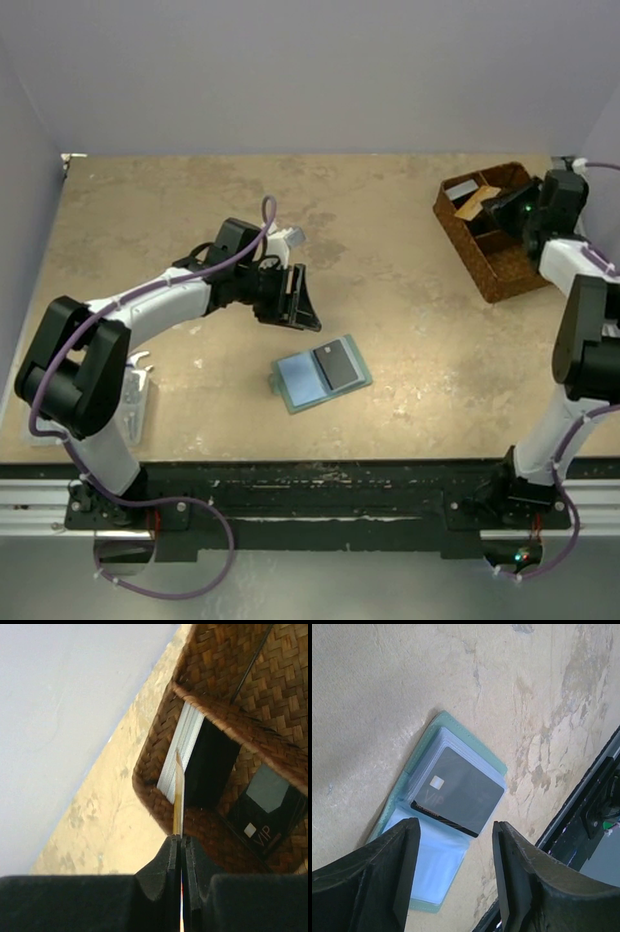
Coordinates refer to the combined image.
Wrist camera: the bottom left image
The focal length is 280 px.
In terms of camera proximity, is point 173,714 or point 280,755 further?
point 173,714

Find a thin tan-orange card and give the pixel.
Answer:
(179, 794)

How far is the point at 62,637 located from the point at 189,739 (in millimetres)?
189

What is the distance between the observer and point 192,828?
0.752ft

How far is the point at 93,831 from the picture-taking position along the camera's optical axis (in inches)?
19.91

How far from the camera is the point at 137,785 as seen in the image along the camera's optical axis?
250 mm

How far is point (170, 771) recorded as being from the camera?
0.802ft

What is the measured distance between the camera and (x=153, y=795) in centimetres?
24.7

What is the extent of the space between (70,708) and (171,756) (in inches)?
8.13

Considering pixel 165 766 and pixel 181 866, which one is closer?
pixel 181 866

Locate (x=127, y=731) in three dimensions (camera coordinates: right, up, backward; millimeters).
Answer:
(-38, 67, -416)

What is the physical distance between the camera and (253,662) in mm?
240

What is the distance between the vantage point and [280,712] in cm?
21.9

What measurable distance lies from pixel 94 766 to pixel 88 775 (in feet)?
0.090

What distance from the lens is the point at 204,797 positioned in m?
0.258

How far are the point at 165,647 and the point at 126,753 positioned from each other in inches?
6.13

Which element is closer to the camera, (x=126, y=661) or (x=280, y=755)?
(x=280, y=755)

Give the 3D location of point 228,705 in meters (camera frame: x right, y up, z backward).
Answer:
(0.066, 0.064, -0.240)
